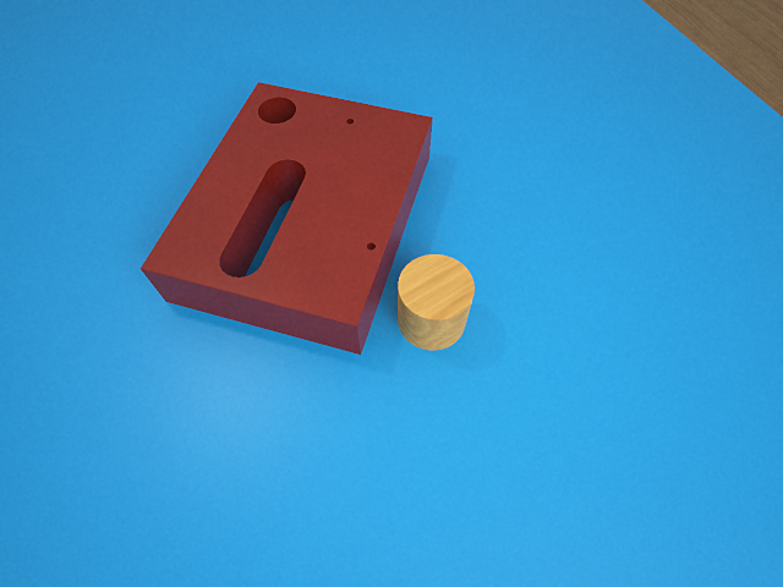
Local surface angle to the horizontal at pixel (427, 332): 90 degrees
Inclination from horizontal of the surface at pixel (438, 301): 0 degrees
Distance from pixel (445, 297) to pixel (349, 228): 7.5 centimeters
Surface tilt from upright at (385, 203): 90 degrees
